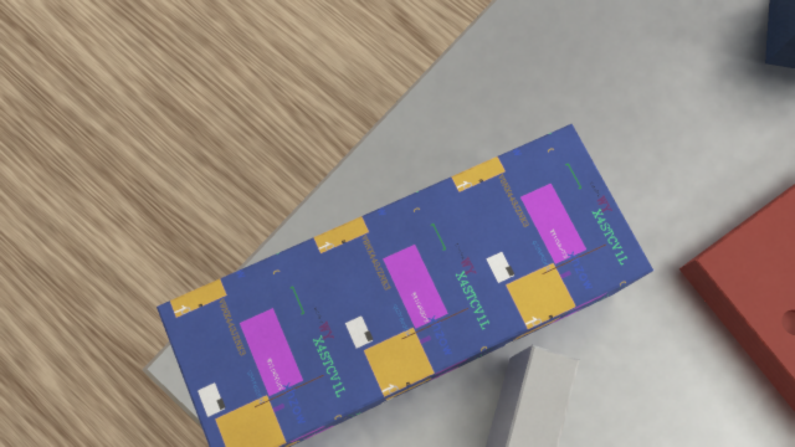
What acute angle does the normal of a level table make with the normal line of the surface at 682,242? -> 0°
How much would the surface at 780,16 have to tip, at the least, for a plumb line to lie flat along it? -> 0°
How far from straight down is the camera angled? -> 15°
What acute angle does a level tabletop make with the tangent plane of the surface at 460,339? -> 0°
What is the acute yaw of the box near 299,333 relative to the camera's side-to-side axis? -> 25°
